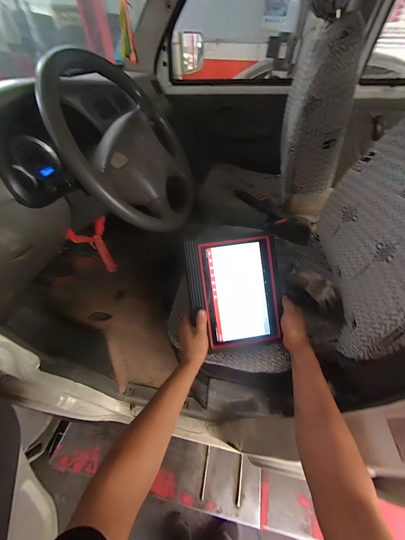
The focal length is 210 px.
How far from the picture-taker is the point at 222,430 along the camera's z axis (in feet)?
2.391

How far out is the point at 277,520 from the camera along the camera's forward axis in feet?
2.920

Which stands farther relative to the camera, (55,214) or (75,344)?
(75,344)

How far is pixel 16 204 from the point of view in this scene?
0.408 metres

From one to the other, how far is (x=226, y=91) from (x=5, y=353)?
135.1cm

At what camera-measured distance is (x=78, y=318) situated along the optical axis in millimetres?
919

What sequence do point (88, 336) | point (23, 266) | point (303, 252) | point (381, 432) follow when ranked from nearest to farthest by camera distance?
point (381, 432)
point (23, 266)
point (303, 252)
point (88, 336)

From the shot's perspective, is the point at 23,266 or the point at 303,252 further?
the point at 303,252

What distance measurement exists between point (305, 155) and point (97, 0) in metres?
2.108

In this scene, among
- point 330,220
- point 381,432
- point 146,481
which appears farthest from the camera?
point 330,220

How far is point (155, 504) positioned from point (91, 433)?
43.5cm

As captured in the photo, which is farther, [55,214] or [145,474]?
[55,214]

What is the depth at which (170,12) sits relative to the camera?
0.922m

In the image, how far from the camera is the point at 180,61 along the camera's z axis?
1.098m

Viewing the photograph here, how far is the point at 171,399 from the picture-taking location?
391 mm

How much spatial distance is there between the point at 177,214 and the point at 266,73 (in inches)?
86.94

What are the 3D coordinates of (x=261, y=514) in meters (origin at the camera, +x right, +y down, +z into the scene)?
(0.247, 1.033, 0.902)

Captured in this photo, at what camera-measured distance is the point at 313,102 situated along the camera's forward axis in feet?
2.087

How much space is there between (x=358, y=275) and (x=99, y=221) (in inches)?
30.12

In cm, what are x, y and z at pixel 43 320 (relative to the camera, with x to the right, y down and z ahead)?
(-56.1, 17.9, 75.6)

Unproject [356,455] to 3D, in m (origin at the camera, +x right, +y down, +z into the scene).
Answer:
(0.232, 0.279, 0.323)

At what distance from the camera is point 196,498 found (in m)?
0.904

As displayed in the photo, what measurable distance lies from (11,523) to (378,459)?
73.4 centimetres
